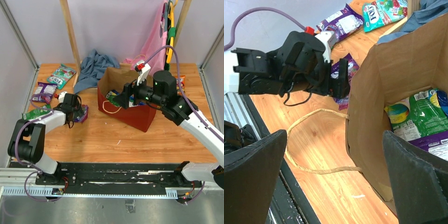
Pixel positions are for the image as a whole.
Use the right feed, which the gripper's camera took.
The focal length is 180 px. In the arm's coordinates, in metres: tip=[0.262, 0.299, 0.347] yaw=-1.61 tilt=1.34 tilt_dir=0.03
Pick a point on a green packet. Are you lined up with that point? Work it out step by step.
Green packet: at (427, 116)
Spot straight below the gripper: (354, 155)
Offset right in the picture ≈ 0.126 m
Offset up in the picture ≈ 0.121 m
Picture right, in the arm's axes = (cos(yaw), sin(yaw)) = (cos(-1.61), sin(-1.61)) = (-0.039, -0.999)
Picture up, in the arm's axes = (-sin(yaw), cos(yaw)) = (0.999, -0.039)
Move = offset right × picture right + offset up × picture up = 0.126 × (-0.039, -0.999) + 0.121 × (0.999, -0.039) = (0.116, -0.131) m
Goal = tip + move = (0.262, 0.299) + (0.116, -0.131) = (0.378, 0.168) m
Distance to move = √(0.116² + (-0.131)²) = 0.175 m
Lined up (within 0.02 m)? 0.175 ≥ 0.02, so no
